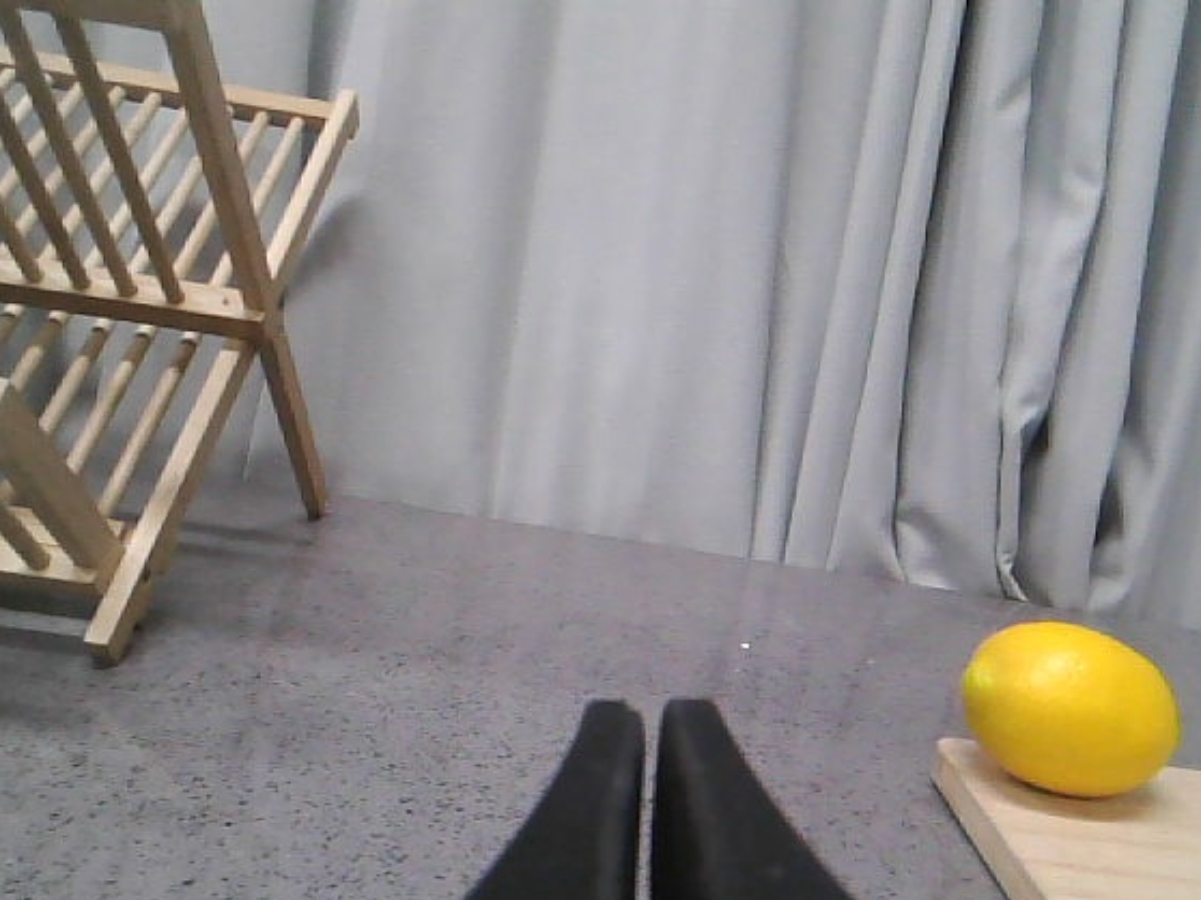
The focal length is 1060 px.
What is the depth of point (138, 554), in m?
0.458
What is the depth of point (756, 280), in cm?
75.2
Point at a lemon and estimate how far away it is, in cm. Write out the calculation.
Pixel: (1070, 709)
Endpoints: (965, 709), (1176, 709)
Size in pixels = 1176 - 965 = 211 px
Physical size ≈ 7.6 cm
Distance = focal length · physical size / size in pixels = 1060 · 7.6 / 211 = 38.2 cm
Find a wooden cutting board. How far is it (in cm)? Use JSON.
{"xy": [1180, 898], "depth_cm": 35.1}
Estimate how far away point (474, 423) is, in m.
0.773
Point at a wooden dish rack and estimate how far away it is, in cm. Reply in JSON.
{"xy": [143, 203], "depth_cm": 46.6}
